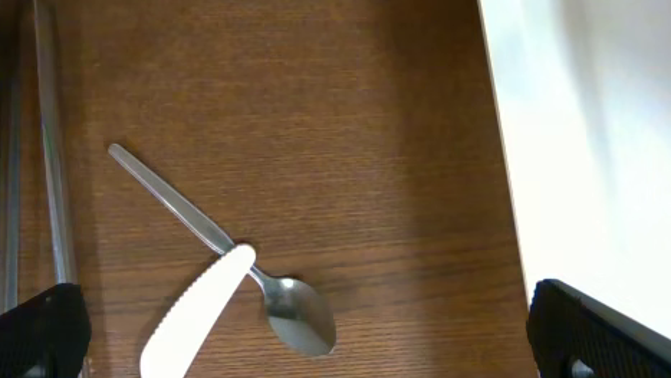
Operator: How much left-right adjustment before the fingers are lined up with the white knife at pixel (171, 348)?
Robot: From here, 2.5 in to the left.
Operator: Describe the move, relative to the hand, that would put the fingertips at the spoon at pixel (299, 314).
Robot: Shift 0.2 in to the left, 3.6 in down and 3.4 in forward.
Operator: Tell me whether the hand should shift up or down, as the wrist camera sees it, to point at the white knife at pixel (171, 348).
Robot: Go down.
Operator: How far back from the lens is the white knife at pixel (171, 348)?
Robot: The white knife at pixel (171, 348) sits about 8.5 in away.
